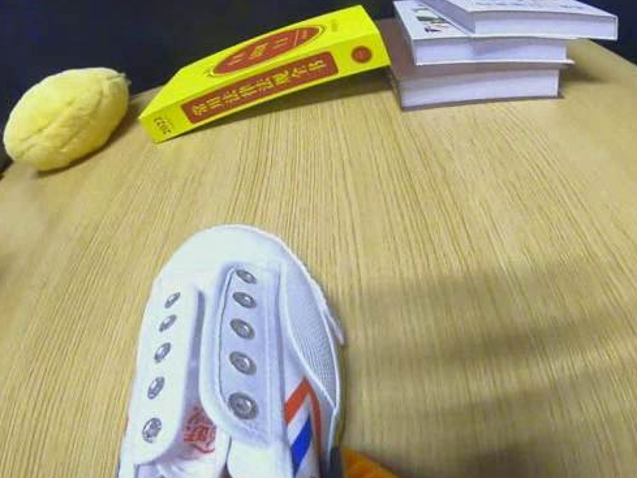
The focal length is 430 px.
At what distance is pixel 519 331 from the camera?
0.602 feet

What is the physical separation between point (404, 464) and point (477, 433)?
3.4cm

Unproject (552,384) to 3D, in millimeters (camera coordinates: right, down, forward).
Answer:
(105, 71, 158)

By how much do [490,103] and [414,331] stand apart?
273mm

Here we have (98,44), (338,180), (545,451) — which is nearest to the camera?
(545,451)

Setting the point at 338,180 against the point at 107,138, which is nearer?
the point at 338,180

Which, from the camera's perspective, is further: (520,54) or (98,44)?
(98,44)

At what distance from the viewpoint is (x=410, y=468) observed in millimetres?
146

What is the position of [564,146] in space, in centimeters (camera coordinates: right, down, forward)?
(19.1, -8.8, 28.9)

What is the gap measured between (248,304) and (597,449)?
16.3 cm

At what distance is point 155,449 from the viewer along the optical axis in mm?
108

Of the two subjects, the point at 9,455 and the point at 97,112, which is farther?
the point at 97,112

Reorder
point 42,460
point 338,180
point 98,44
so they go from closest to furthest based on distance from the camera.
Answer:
point 42,460, point 338,180, point 98,44

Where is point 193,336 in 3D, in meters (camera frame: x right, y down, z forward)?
(-0.043, 0.037, 0.137)

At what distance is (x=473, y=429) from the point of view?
0.152 meters

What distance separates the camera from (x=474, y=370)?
0.174 metres

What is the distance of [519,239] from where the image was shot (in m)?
0.228

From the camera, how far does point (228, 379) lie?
0.420 ft

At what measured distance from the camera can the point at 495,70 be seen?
338mm

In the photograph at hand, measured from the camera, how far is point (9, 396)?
215 mm

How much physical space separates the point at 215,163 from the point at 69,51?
0.569 metres

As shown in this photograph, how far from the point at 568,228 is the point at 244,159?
0.854 feet

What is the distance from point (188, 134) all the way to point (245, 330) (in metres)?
0.345
